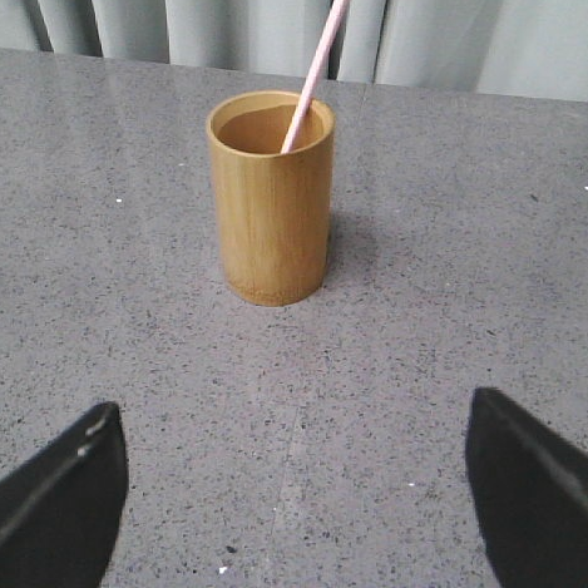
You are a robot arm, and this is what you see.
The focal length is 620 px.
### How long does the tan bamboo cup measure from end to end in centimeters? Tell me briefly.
Around 14.8 cm, longest side.

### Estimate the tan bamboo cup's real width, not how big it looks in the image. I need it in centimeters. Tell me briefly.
I'd say 7.4 cm.

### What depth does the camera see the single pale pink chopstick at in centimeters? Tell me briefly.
It's 39.9 cm away.

